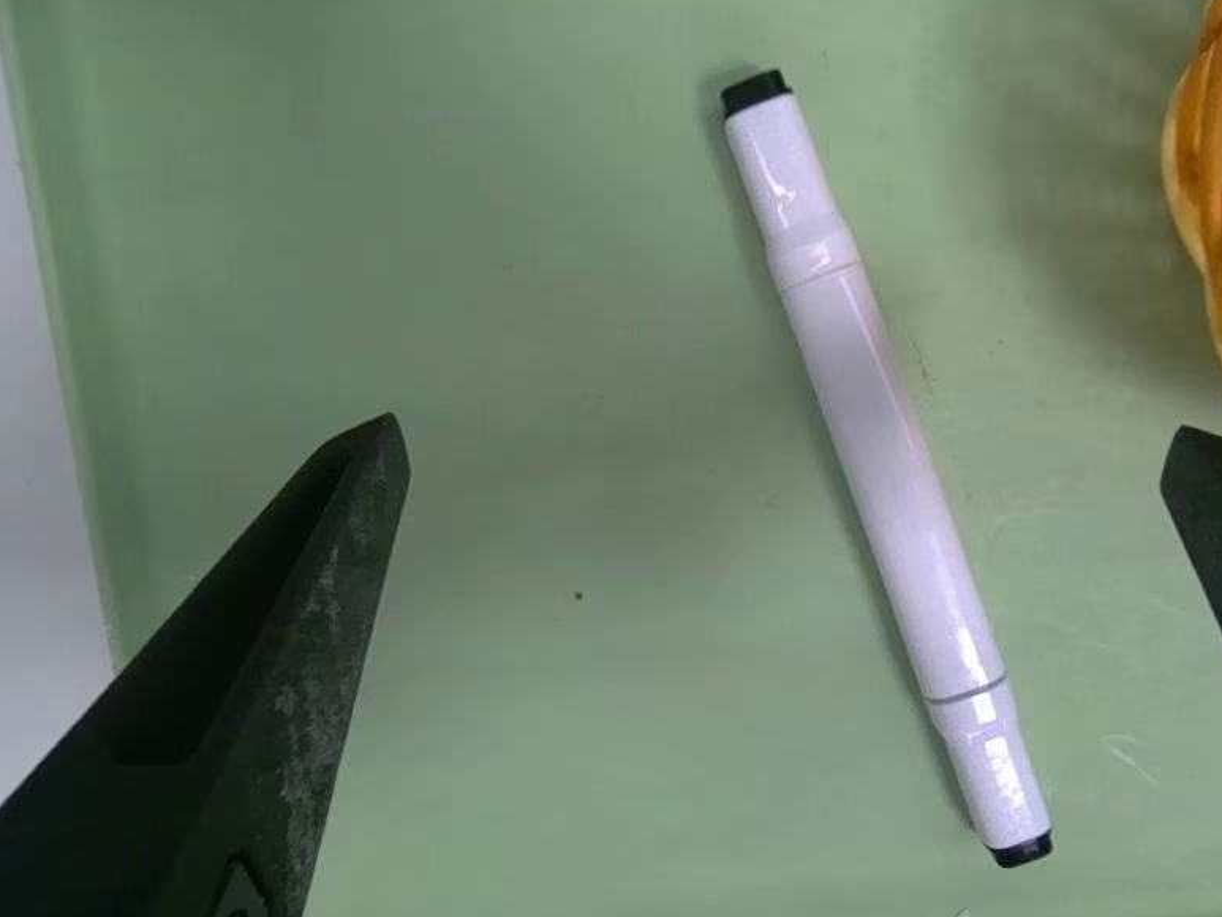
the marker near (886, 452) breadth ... 0.016 m
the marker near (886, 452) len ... 0.153 m
